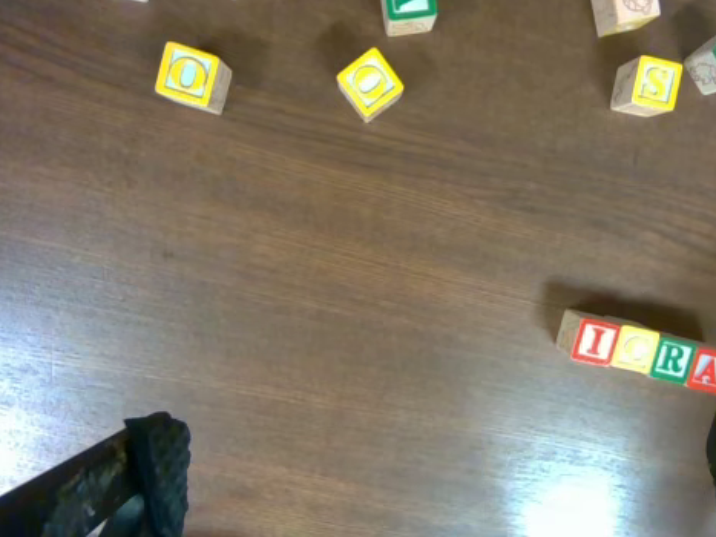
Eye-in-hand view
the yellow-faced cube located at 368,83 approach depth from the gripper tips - 249 millimeters.
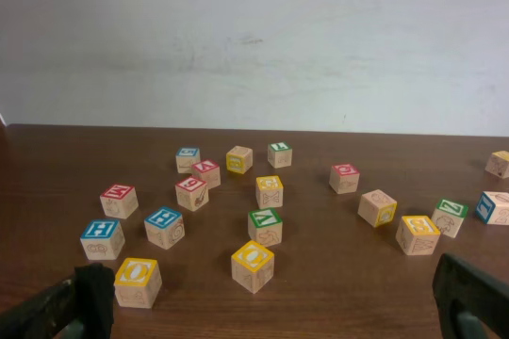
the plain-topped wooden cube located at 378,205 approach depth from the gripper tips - 235 millimeters.
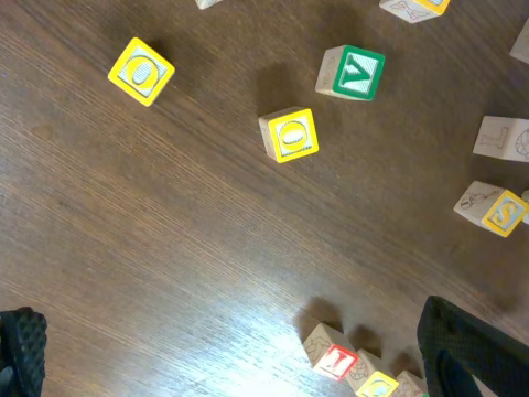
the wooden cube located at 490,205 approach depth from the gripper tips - 176 millimeters.
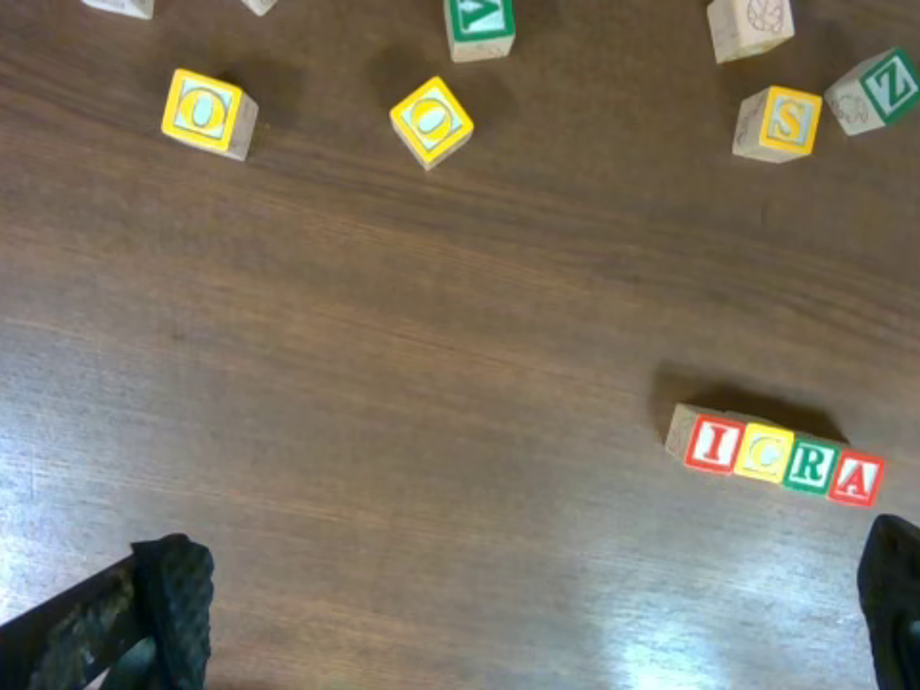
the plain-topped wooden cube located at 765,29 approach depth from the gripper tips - 287 millimeters.
